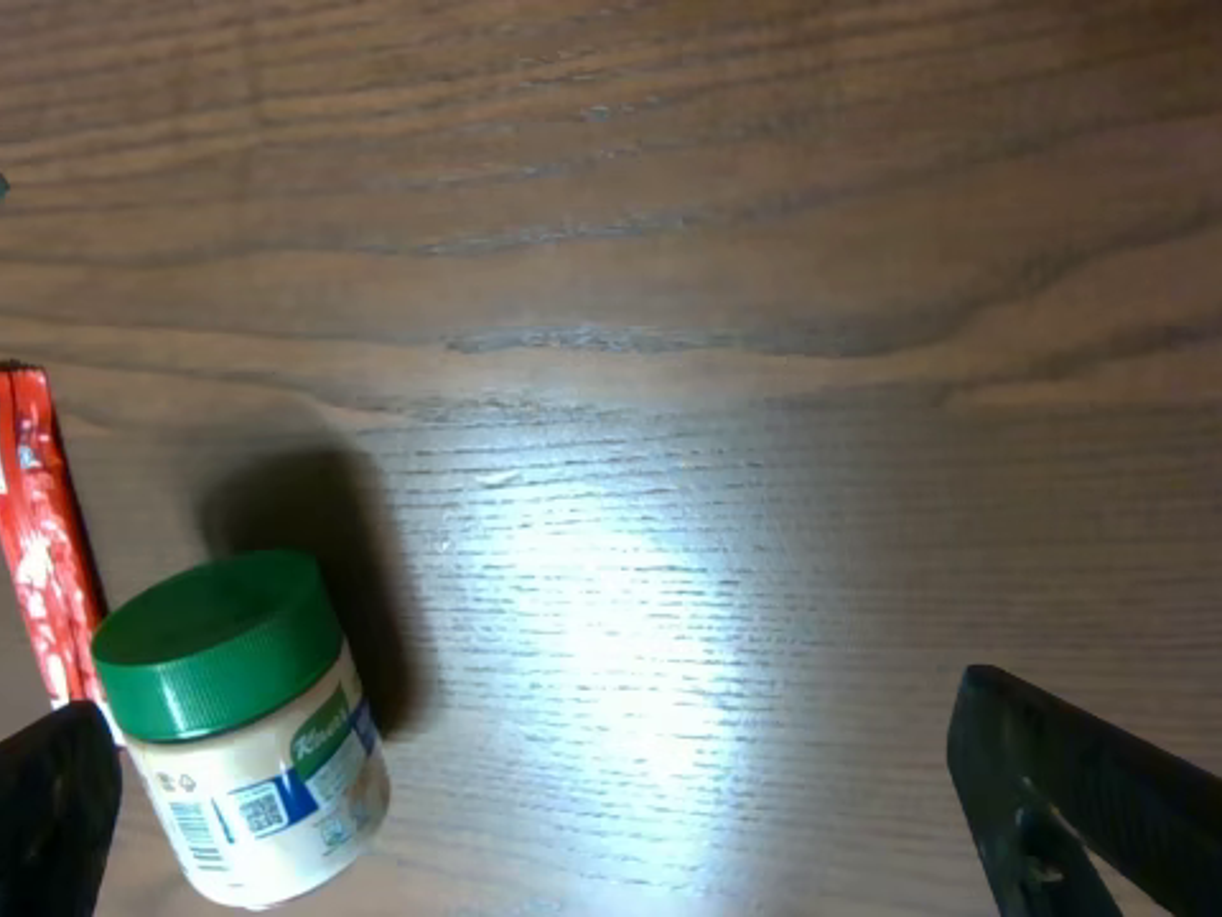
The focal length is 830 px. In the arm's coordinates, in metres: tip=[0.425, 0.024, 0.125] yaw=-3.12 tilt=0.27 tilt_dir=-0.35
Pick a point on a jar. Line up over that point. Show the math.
Jar: at (222, 650)
Where the gripper would land: (641, 426)
Gap right in the image ≈ -0.098 m
Gap up in the image ≈ -0.052 m
Image right, in the arm's axes = (cos(yaw), sin(yaw)) = (cos(-3.12), sin(-3.12)) = (-1.000, -0.022)
Image up, in the arm's axes = (-sin(yaw), cos(yaw)) = (0.022, -1.000)
Move = gap right · image right + gap up · image up = -0.098 · (-1.000, -0.022) + (-0.052) · (0.022, -1.000) = (0.097, 0.054) m
Target = tip + move = (0.425, 0.024) + (0.097, 0.054) = (0.522, 0.078) m
Length of the move = √(0.097² + 0.054²) = 0.111 m
Lined up already (within 0.02 m)? 0.111 ≥ 0.02, so no
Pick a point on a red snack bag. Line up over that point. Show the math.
Red snack bag: at (6, 408)
Where the gripper would land: (641, 426)
Gap right in the image ≈ -0.205 m
Gap up in the image ≈ -0.009 m, ignoring height (the point only appears above the landing spot because of the viewpoint)
Image right, in the arm's axes = (cos(yaw), sin(yaw)) = (cos(-3.12), sin(-3.12)) = (-1.000, -0.022)
Image up, in the arm's axes = (-sin(yaw), cos(yaw)) = (0.022, -1.000)
Move = gap right · image right + gap up · image up = -0.205 · (-1.000, -0.022) + (-0.009) · (0.022, -1.000) = (0.205, 0.014) m
Target = tip + move = (0.425, 0.024) + (0.205, 0.014) = (0.630, 0.038) m
Length of the move = √(0.205² + 0.014²) = 0.205 m
Lined up already (within 0.02 m)? 0.205 ≥ 0.02, so no
